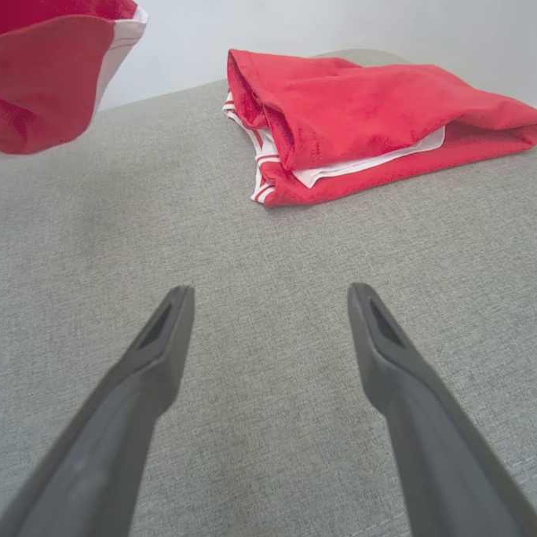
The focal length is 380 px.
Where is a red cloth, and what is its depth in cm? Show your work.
Pixel: (345, 112)
Edge pixels: (245, 127), (525, 149)
Size in the image = √((525 − 245)² + (149 − 127)²) = 281 px
Physical size ≈ 20.5 cm
Depth = focal length × physical size ÷ size in the image = 380 × 20.5 ÷ 281 = 27.7 cm
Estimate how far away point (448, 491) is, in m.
0.06
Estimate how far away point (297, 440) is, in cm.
17.1
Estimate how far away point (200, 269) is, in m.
0.23
